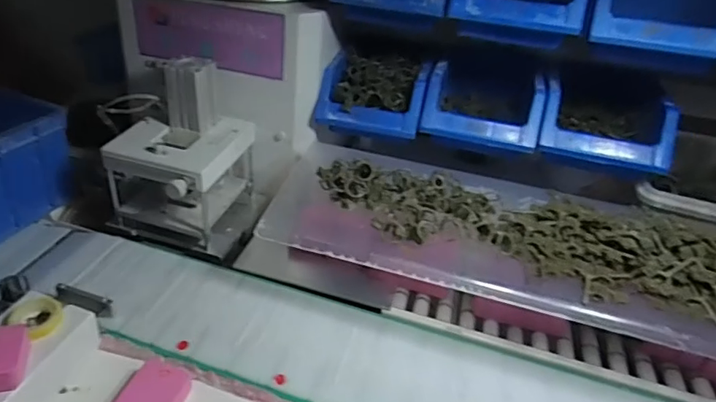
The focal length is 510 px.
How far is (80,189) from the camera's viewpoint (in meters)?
0.697

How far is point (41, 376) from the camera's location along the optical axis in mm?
412

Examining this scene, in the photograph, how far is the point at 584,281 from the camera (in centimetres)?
44.4

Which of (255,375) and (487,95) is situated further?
(487,95)

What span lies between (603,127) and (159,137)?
1.739ft

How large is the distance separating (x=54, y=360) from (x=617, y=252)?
483 millimetres

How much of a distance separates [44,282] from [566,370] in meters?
0.508

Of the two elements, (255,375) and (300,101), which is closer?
(255,375)

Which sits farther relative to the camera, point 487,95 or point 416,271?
point 487,95

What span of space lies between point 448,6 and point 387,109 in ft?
0.449

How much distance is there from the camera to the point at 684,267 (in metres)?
0.446

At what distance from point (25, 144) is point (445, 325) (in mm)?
492

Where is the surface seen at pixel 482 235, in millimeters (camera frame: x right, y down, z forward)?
(112, 30, 485)

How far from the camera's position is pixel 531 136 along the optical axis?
0.563 metres

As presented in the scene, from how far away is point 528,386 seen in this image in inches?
18.50

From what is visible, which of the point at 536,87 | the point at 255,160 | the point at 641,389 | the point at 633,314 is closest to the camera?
the point at 633,314

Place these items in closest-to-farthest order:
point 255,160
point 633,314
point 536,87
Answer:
point 633,314 < point 536,87 < point 255,160

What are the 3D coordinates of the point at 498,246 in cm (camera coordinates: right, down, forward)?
(12.1, 3.9, 46.6)

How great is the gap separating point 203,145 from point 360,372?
0.292 metres

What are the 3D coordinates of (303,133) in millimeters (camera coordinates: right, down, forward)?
(-70, -84, 628)

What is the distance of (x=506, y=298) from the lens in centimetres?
44.1

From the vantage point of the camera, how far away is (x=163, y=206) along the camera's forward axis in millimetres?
582

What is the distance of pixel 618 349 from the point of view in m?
0.534
